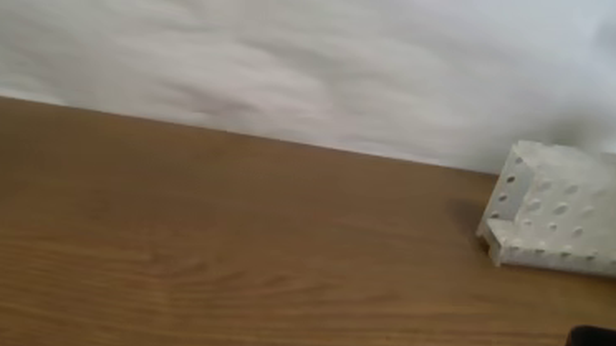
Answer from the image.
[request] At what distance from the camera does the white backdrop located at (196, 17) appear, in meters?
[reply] That's 0.576 m.
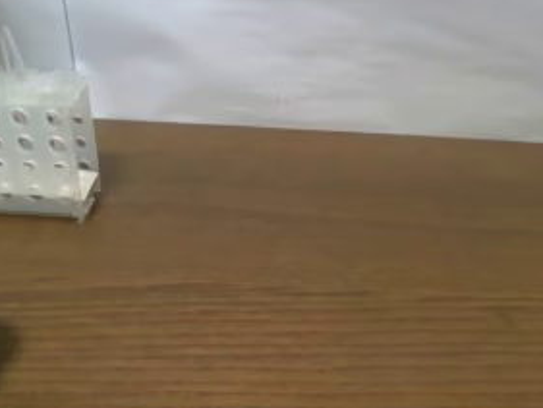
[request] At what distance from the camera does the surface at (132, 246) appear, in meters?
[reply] That's 0.444 m.
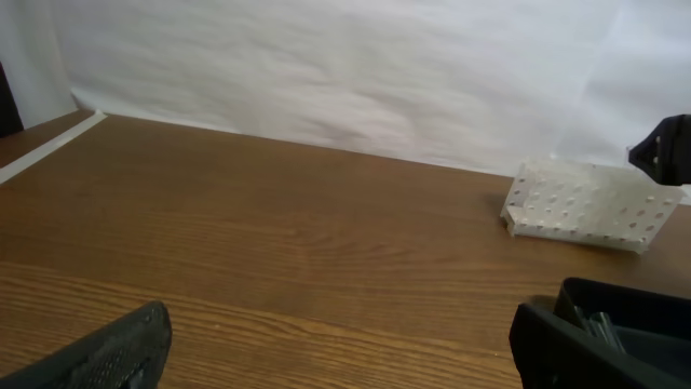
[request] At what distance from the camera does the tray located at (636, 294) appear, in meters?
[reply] That's 0.320 m.
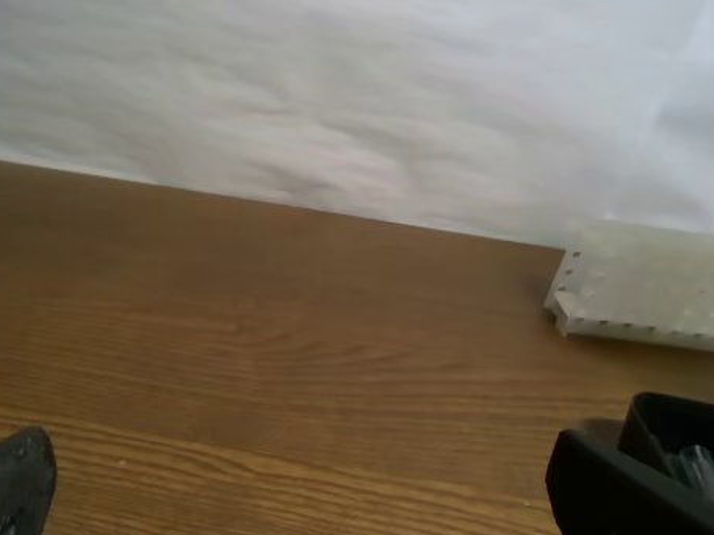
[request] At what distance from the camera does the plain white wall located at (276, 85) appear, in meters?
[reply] That's 0.568 m.
